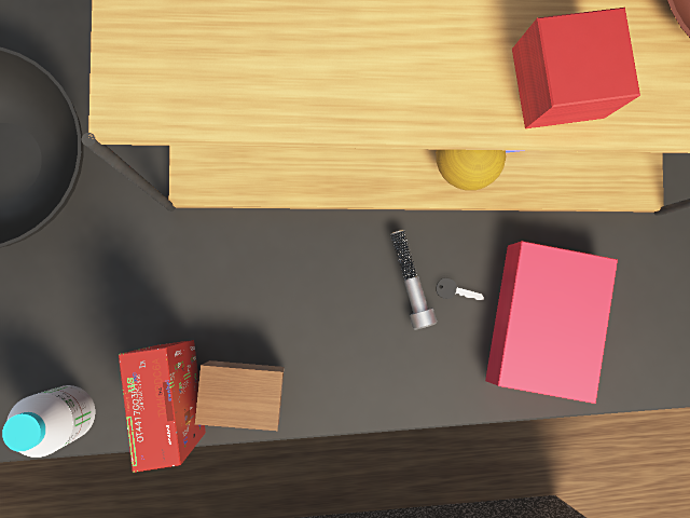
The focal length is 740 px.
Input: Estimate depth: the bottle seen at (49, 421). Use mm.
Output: 621 mm.
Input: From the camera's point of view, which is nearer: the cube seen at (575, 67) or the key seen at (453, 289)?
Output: The cube.
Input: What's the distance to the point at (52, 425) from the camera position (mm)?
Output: 622 mm.
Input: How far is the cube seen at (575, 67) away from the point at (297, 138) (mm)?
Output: 167 mm.
